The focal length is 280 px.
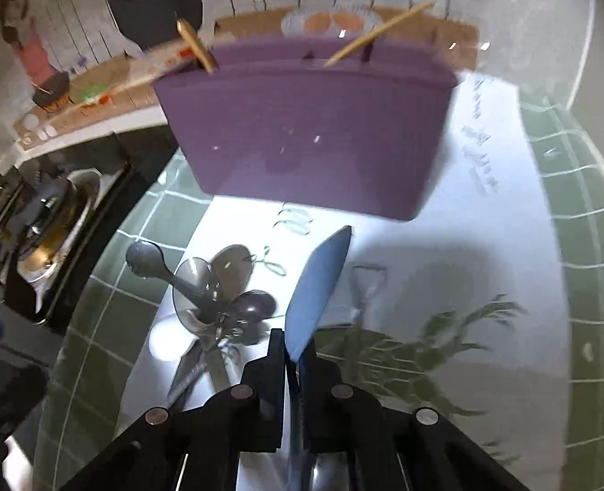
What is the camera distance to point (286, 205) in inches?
8.15

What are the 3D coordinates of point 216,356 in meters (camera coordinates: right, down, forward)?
(-0.051, 0.065, 0.149)

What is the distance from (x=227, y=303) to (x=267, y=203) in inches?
3.27

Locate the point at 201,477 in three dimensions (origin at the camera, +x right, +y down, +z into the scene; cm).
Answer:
(-2.0, 4.7, 3.9)

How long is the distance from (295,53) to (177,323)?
210 mm

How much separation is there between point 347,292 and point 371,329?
0.090ft

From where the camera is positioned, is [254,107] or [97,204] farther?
[97,204]

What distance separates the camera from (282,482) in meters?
0.104

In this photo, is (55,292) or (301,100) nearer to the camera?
(301,100)

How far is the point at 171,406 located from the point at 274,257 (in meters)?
0.117

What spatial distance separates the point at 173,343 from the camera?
0.509ft

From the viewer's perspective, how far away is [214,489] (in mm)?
36

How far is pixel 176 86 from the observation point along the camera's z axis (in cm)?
13.7

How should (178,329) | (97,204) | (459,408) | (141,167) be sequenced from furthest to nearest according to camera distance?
(141,167)
(97,204)
(178,329)
(459,408)

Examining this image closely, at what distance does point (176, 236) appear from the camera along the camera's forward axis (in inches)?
7.96

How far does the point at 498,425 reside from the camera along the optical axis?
4.07 inches

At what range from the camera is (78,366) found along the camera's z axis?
14.2cm

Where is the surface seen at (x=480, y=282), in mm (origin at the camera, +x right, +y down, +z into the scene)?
(119, 22, 156)

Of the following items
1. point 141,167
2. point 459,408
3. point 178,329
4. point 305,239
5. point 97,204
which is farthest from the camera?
point 141,167

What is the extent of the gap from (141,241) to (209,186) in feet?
0.238

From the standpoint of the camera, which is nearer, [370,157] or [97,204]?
[370,157]

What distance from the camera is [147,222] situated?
0.209 m

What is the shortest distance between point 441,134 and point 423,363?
0.417 feet
